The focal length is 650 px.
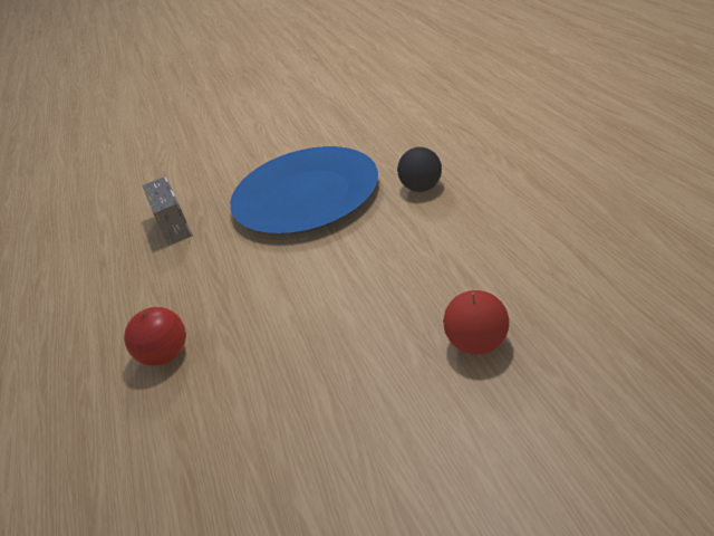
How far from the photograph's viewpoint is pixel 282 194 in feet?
3.44

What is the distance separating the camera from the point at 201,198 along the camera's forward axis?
43.25 inches

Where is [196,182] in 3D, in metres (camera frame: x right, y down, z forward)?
(-0.282, -0.150, 1.143)

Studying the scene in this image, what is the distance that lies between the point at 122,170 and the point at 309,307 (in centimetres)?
60.7

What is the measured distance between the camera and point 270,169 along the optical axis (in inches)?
43.22

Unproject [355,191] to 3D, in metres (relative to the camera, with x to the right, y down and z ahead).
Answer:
(-0.003, -0.118, 1.003)

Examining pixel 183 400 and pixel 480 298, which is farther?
pixel 183 400

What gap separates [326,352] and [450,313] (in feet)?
0.53

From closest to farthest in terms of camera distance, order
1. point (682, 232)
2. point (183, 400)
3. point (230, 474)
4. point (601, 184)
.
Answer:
point (230, 474) → point (183, 400) → point (682, 232) → point (601, 184)

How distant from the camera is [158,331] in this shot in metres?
0.77

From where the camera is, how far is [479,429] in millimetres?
646

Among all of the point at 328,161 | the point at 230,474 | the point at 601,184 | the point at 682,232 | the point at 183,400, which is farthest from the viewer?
the point at 328,161

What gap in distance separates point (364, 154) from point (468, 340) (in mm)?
473

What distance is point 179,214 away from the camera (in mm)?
986

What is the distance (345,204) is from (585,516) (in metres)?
0.56

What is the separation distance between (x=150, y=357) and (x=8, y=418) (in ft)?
0.64

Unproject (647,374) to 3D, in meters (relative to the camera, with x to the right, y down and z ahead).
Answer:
(0.294, 0.108, 0.656)

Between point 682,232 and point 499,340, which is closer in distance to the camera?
point 499,340

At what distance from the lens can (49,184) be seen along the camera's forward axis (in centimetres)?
125.0

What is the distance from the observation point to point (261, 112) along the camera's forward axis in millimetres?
1313

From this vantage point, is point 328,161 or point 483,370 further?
point 328,161

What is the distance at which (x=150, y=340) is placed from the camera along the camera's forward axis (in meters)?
0.76

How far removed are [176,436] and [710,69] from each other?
40.18 inches
